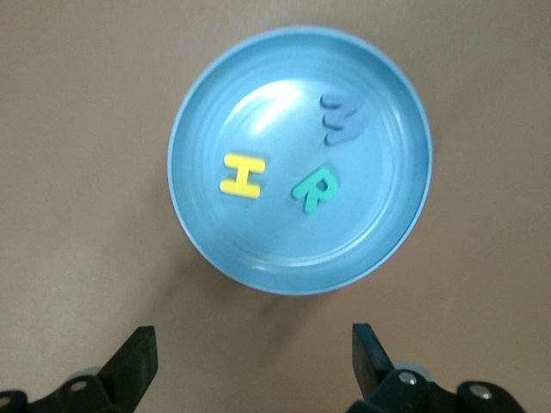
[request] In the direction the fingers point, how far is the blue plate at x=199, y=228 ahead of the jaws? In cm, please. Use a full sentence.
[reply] Along the gripper's pointing direction, the blue plate at x=199, y=228 lies ahead of the fingertips by 9.9 cm.
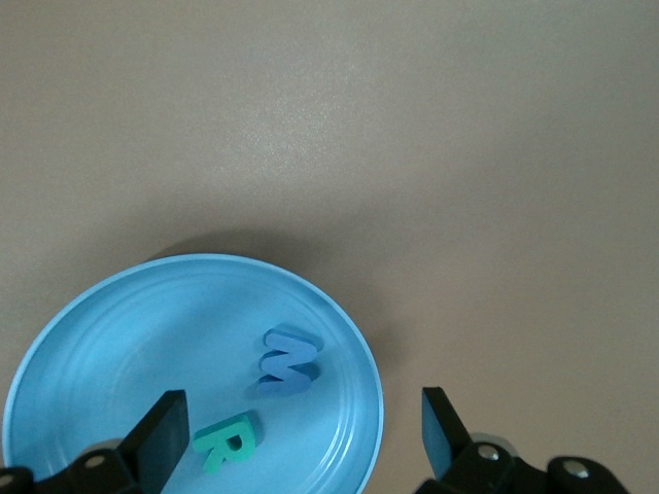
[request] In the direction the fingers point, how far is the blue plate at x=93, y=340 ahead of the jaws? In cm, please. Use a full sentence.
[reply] Along the gripper's pointing direction, the blue plate at x=93, y=340 lies ahead of the fingertips by 5.4 cm.
